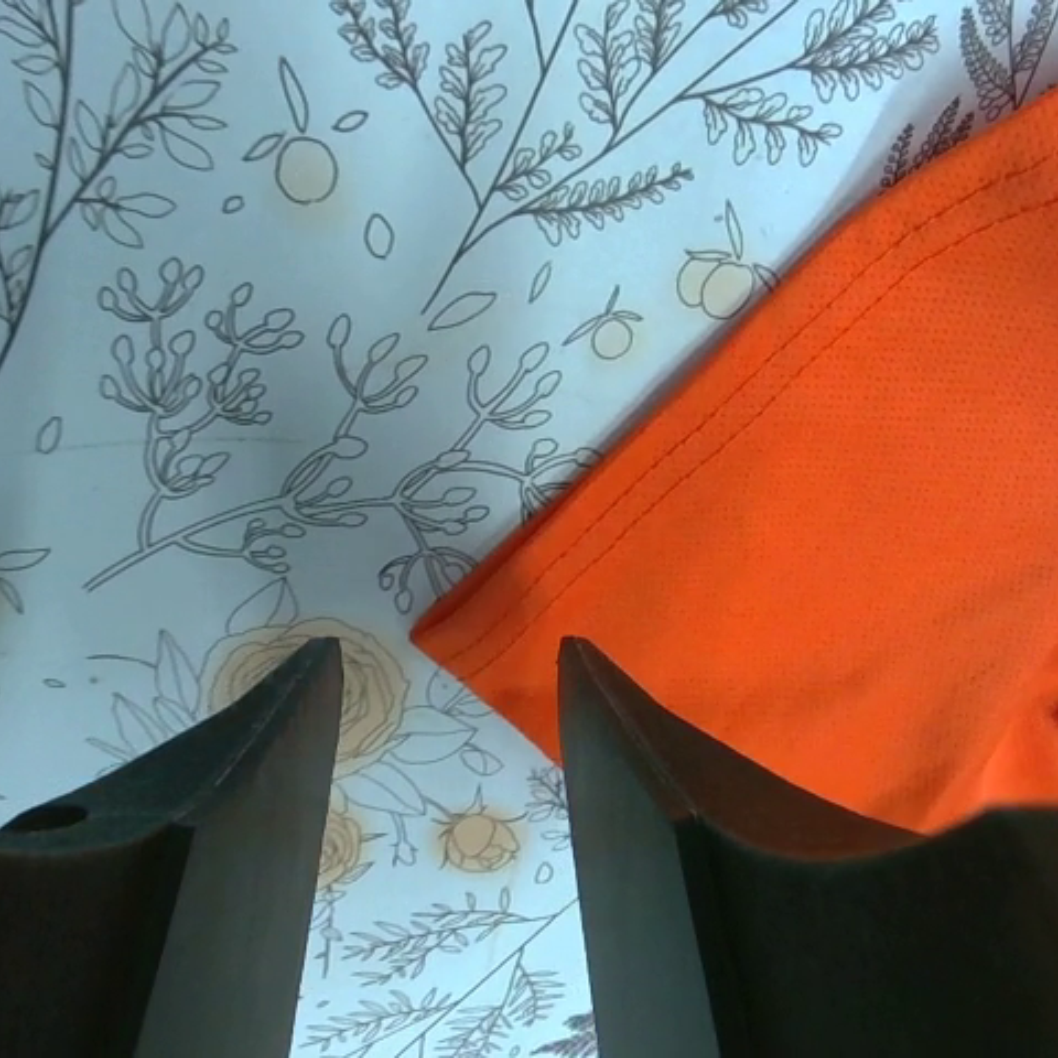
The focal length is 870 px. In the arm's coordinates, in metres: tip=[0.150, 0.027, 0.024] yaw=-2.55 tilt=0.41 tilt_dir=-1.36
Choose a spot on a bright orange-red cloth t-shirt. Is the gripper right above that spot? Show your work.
Bright orange-red cloth t-shirt: at (867, 556)
Where the gripper would land: (435, 603)
Error right in the image ≈ 0.082 m
Error up in the image ≈ 0.006 m
Image right, in the arm's axes = (cos(yaw), sin(yaw)) = (cos(-2.55), sin(-2.55)) = (-0.830, -0.558)
Image up, in the arm's axes = (-sin(yaw), cos(yaw)) = (0.558, -0.830)
Move = error right · image right + error up · image up = 0.082 · (-0.830, -0.558) + 0.006 · (0.558, -0.830) = (-0.065, -0.051) m
New position = tip + move = (0.150, 0.027) + (-0.065, -0.051) = (0.085, -0.024) m
Length of the move = √((-0.065)² + (-0.051)²) = 0.083 m
Lined up (within 0.02 m)? 0.083 ≥ 0.02, so no
